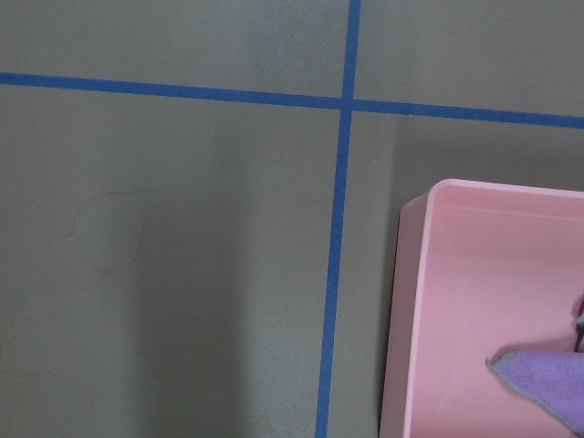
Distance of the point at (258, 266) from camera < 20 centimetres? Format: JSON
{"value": false}
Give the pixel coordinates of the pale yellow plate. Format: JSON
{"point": null}
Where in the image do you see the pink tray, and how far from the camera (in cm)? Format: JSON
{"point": [474, 311], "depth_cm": 37}
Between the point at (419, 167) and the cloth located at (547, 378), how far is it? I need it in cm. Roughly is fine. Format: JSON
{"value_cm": 20}
